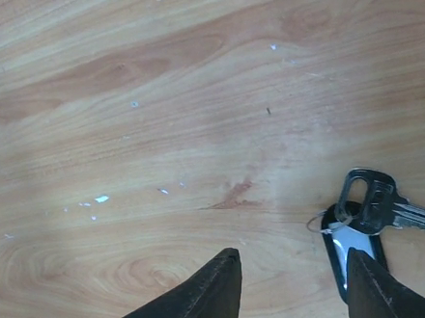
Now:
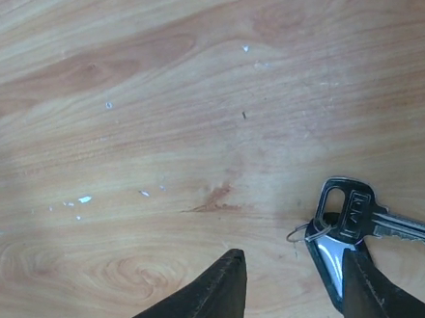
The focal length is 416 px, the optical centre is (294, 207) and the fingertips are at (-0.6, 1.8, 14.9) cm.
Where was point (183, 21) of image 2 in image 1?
[214, 22]
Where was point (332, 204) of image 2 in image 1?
[355, 195]
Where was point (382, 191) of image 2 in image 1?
[402, 182]
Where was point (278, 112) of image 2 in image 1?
[302, 107]
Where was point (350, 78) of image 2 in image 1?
[373, 74]
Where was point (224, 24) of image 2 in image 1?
[253, 24]
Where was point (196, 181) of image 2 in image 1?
[217, 178]
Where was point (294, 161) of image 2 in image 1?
[316, 155]
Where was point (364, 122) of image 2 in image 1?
[385, 116]
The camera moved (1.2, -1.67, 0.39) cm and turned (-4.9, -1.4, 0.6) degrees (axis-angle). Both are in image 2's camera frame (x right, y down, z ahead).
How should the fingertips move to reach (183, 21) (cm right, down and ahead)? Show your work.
In image 1: (214, 22)
Lens distortion: small
With the camera's turn undone = (214, 22) rotated by (4.9, 1.4, -0.6) degrees = (219, -21)
Shift in y = -21 - 21 = -42 px
Pixels from centre = -21 - 207 = -228 px
Depth = (focal length * move down - pixels from centre * move ahead) / shift = (416 * (-1.67) - (-228) * 0.39) / (-42) = (-694.72 - (-88.92)) / (-42) = -605.8 / (-42) = 14.4 cm
Right of the camera = (x - centre x) * depth / focal length = (183 - 294) * 14.4 / 416 = -3.8 cm
Down from the camera = (y - centre y) * depth / focal length = (21 - 207) * 14.4 / 416 = -6.4 cm
Offset = (right, down, depth) - fingertips = (-3.8, -6.4, 14.4) - (-0.6, 1.8, 14.9) = (-3.2, -8.2, -0.5) cm
Would closing now pinch that exact spot? no
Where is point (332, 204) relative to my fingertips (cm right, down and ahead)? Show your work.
In image 1: (355, 195)
Lens distortion: small
With the camera's turn undone = (355, 195) rotated by (4.9, 1.4, -0.6) degrees = (366, 158)
Shift in y = 158 - 204 = -46 px
Pixels from centre = 158 - 207 = -49 px
Depth = (focal length * move down - pixels from centre * move ahead) / shift = (416 * (-1.67) - (-49) * 0.39) / (-46) = (-694.72 - (-19.11)) / (-46) = -675.61 / (-46) = 14.7 cm
Right of the camera = (x - centre x) * depth / focal length = (332 - 294) * 14.7 / 416 = 1.3 cm
Down from the camera = (y - centre y) * depth / focal length = (204 - 207) * 14.7 / 416 = -0.1 cm
Offset = (right, down, depth) - fingertips = (1.3, -0.1, 14.7) - (-0.6, 1.8, 14.9) = (1.9, -1.9, -0.2) cm
Would closing now pinch that exact spot? maybe
